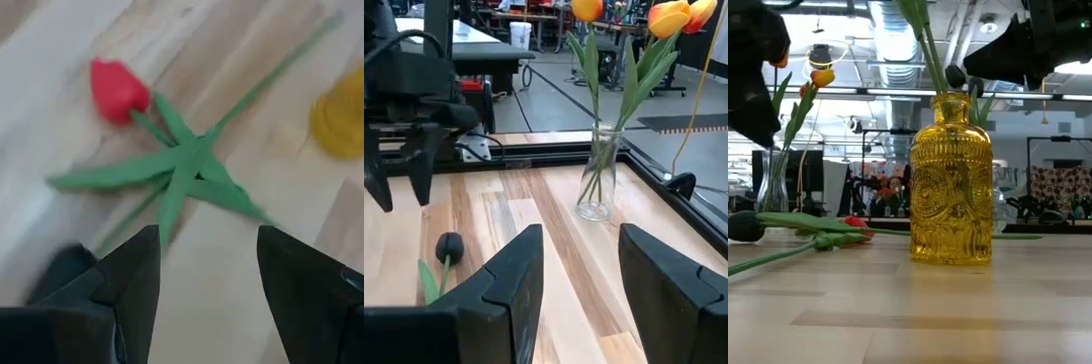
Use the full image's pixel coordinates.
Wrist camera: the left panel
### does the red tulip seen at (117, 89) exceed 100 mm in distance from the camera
yes

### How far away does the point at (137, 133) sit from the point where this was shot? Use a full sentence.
By my estimate, the point at (137, 133) is 231 mm from the camera.

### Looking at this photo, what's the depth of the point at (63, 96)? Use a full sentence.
In this image, the depth of the point at (63, 96) is roughly 226 mm.

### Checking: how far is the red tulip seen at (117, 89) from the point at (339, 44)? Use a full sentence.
distance from the red tulip seen at (117, 89) to the point at (339, 44) is roughly 218 mm

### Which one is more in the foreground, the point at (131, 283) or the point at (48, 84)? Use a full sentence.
Of the point at (131, 283) and the point at (48, 84), the lower depth value goes to the point at (131, 283).

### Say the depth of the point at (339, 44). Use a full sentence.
The point at (339, 44) appears at a camera distance of 299 mm.

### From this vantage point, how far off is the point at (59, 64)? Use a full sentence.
In this image, the depth of the point at (59, 64) is roughly 232 mm.

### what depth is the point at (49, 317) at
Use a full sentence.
Measured from the camera, the point at (49, 317) is 36 mm away.

